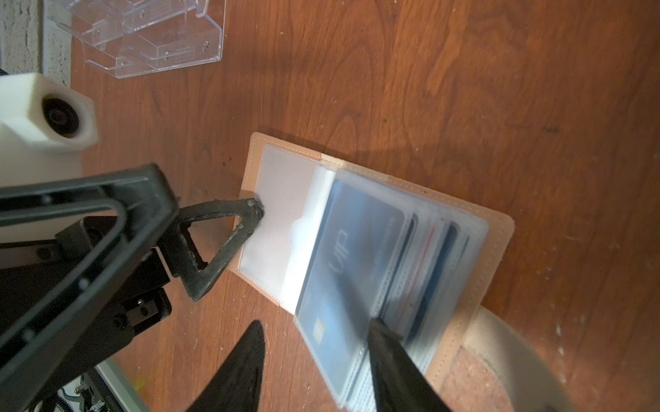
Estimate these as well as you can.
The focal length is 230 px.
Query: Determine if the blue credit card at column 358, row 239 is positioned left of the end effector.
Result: no
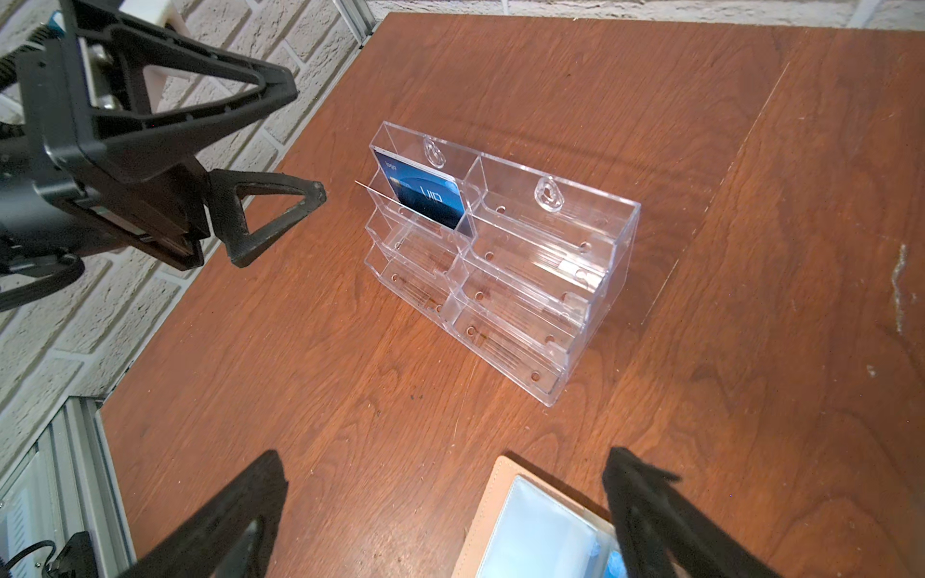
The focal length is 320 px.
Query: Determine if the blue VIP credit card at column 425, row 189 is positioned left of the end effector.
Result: yes
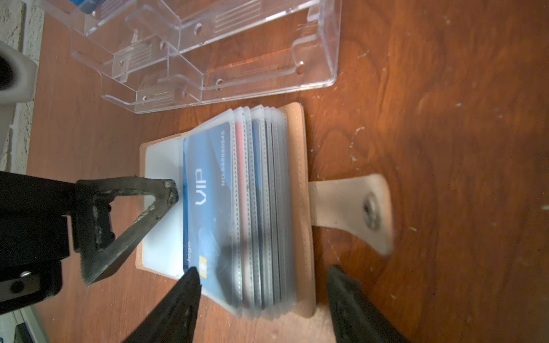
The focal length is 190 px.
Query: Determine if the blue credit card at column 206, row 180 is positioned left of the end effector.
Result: yes
